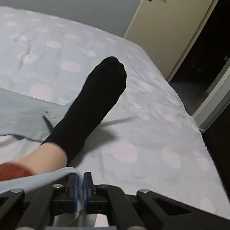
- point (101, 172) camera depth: 14.3 in.
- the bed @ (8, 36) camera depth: 23.8 in.
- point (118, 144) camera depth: 17.4 in.
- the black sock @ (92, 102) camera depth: 13.4 in.
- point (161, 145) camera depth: 20.6 in.
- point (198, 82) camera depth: 117.8 in.
